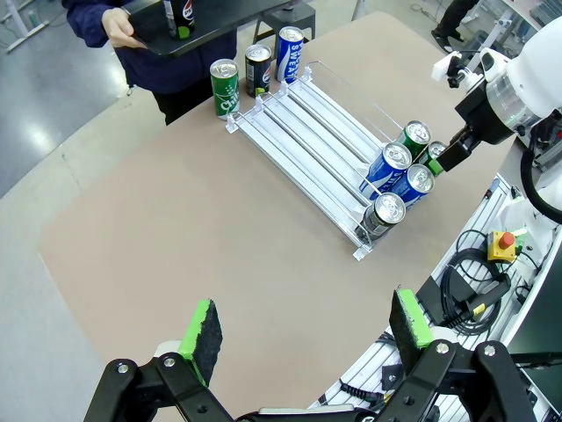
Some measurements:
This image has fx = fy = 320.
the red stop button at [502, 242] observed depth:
68.2 centimetres
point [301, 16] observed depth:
152.5 centimetres
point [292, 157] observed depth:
63.0 centimetres
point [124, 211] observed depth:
56.5 centimetres
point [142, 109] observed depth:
169.8 centimetres
